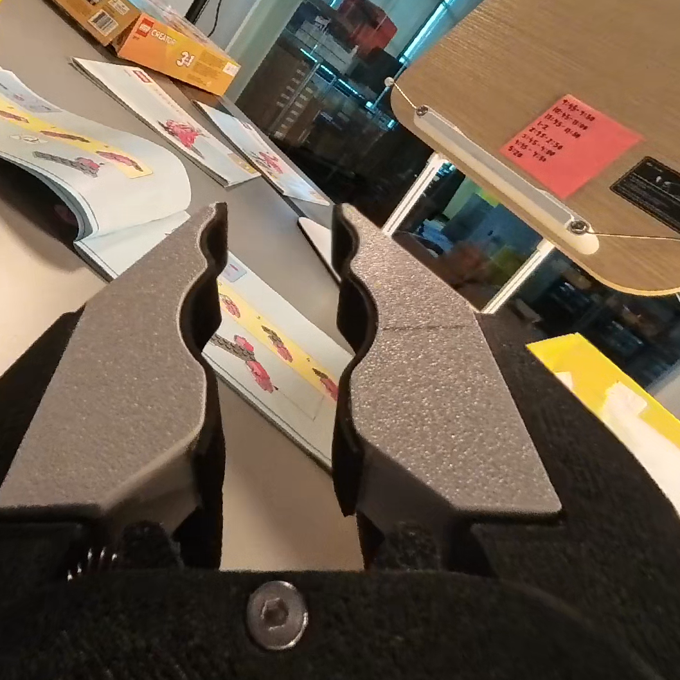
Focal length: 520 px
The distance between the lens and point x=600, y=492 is 7.3 centimetres.
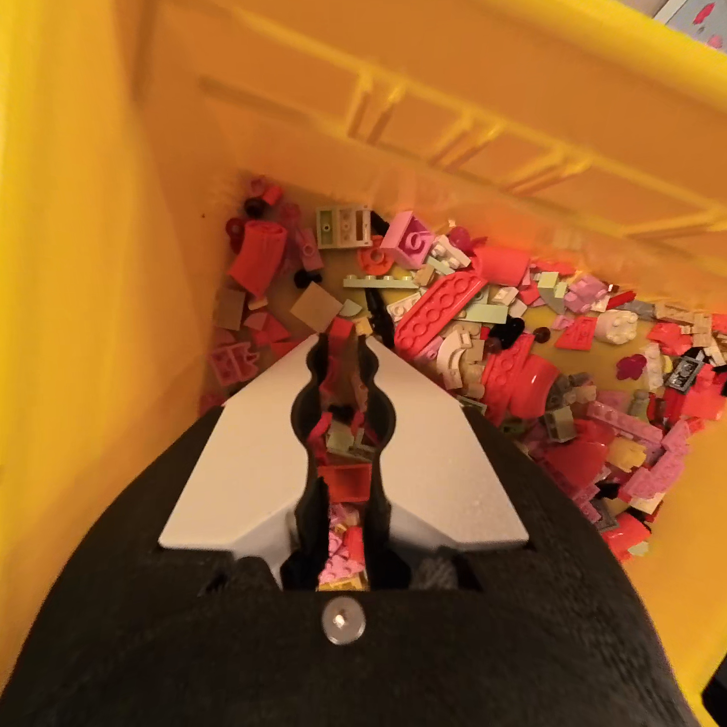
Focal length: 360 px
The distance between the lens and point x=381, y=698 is 4.2 centimetres.
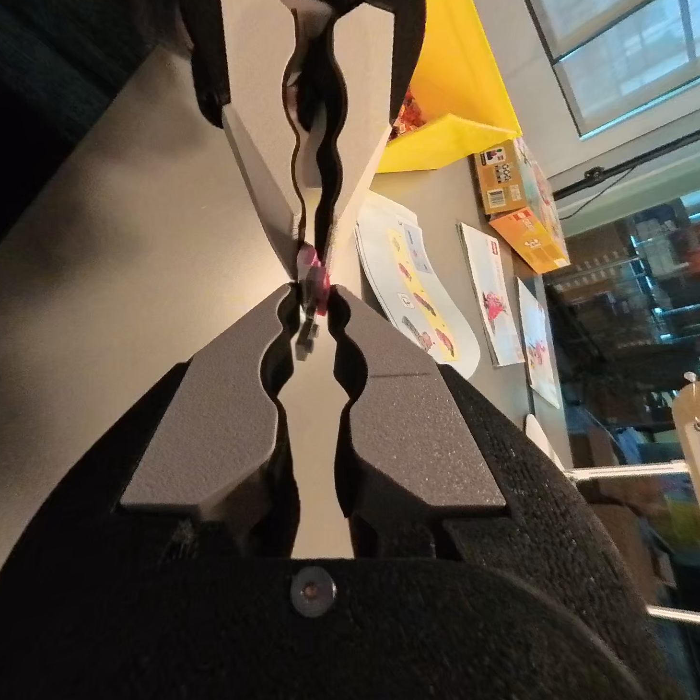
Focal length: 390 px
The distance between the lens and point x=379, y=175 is 38.6 centimetres.
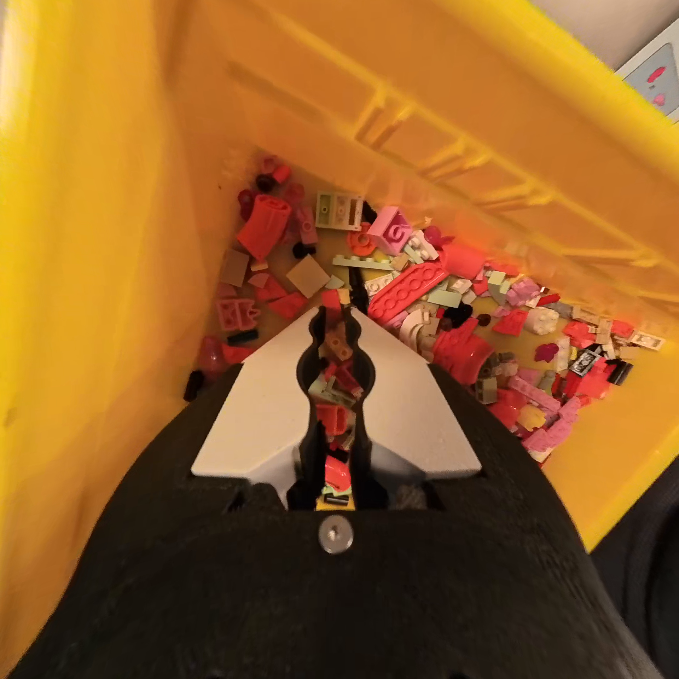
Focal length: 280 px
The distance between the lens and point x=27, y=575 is 7.3 centimetres.
